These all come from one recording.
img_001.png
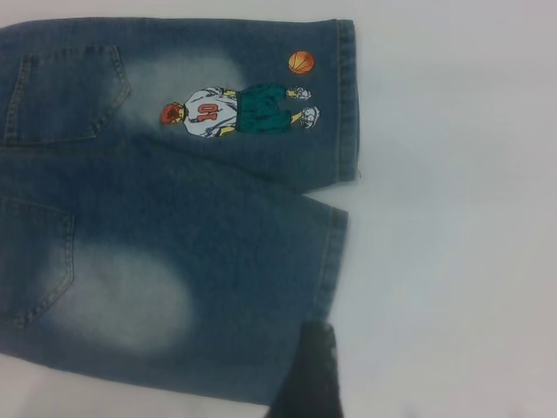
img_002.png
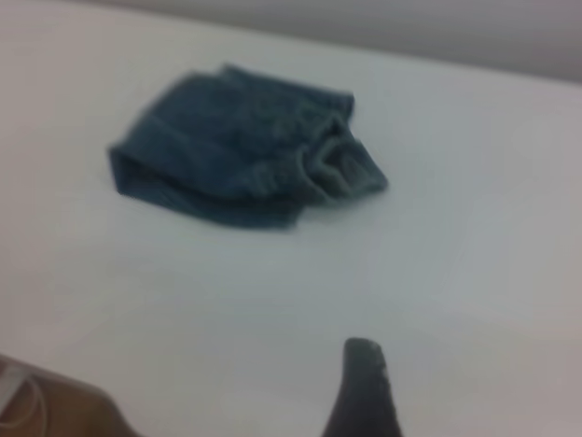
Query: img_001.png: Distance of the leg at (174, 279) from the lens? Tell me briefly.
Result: Maybe 20.4 inches.
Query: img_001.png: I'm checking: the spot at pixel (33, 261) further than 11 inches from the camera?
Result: yes
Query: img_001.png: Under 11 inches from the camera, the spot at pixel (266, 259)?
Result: no
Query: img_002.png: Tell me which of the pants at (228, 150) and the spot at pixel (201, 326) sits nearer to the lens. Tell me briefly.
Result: Closer: the spot at pixel (201, 326)
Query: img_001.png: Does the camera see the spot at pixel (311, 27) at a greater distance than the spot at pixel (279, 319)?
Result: yes
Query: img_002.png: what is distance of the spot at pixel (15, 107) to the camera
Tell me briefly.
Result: The spot at pixel (15, 107) sits about 30.0 inches away.
